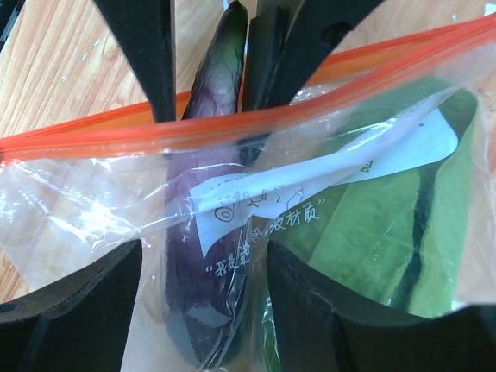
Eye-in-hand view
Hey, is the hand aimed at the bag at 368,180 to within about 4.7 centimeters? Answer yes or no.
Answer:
no
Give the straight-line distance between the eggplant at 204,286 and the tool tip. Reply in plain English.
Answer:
1.7 centimeters away.
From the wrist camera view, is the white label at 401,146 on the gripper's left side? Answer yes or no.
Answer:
no
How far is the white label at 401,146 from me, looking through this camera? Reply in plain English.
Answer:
The camera is 14.7 centimeters from the white label at 401,146.
